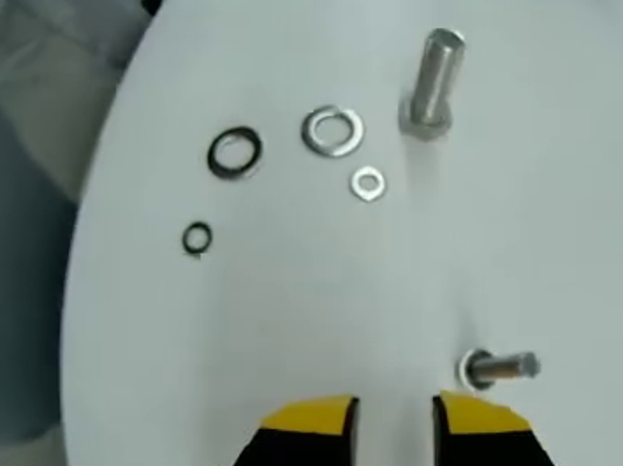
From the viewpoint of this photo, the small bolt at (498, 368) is 11.9 centimetres away.
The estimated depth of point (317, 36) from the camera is 24.6 centimetres.
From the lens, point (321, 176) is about 20.2 centimetres away.
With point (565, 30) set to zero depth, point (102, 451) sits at -8.9 centimetres.
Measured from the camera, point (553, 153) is 19.7 centimetres away.
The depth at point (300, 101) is 22.3 centimetres.
